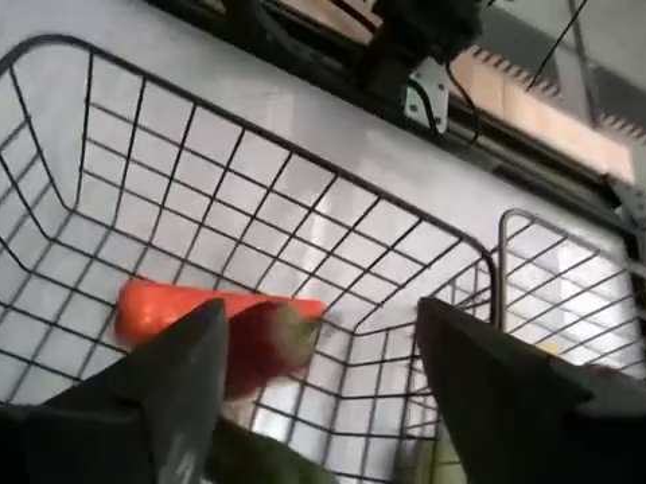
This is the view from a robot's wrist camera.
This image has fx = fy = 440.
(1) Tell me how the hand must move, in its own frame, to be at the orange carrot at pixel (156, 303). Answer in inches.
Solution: 3.5 left, 2.9 down, 5.6 forward
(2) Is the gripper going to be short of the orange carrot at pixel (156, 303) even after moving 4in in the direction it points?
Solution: yep
